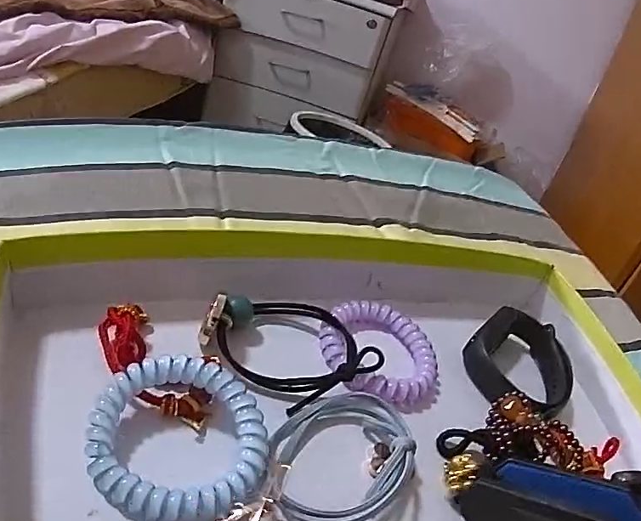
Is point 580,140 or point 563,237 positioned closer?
point 563,237

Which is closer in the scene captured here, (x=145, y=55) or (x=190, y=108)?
(x=145, y=55)

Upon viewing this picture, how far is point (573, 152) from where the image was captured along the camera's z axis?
4.904ft

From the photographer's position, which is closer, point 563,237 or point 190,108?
point 563,237

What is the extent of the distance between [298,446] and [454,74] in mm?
1559

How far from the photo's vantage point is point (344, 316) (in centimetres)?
21.8

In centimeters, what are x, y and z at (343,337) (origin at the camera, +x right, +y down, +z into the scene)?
(0.9, 3.0, 20.4)

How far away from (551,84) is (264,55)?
902 millimetres

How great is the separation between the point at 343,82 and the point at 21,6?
0.732 meters

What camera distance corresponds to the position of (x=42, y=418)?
14.1 centimetres

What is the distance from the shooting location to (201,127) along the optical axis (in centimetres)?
35.2

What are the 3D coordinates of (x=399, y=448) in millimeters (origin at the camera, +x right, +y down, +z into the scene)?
(27, 59, 161)

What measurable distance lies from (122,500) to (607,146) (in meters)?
1.426

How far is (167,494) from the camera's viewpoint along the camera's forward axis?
12.8 centimetres

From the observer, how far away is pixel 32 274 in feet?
0.557

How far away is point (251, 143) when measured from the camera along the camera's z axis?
13.77 inches

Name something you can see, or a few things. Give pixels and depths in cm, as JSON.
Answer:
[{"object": "light blue coil", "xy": [105, 440], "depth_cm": 13.4}, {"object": "nightstand", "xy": [305, 41], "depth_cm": 118.4}]

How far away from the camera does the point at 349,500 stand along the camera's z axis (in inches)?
6.09
